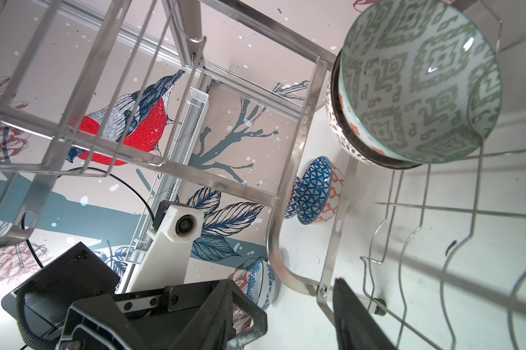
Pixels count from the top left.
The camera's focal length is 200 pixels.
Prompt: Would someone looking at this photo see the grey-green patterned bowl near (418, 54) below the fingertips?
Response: No.

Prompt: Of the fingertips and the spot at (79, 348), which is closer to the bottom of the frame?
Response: The spot at (79, 348) is closer to the bottom edge than the fingertips.

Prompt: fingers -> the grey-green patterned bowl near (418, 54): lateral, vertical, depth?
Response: Travel 12.1 cm to the right, 9.7 cm up and 13.6 cm forward.

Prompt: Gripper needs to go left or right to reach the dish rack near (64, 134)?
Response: Should be left.

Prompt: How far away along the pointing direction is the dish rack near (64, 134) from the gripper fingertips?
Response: Approx. 8.5 cm.

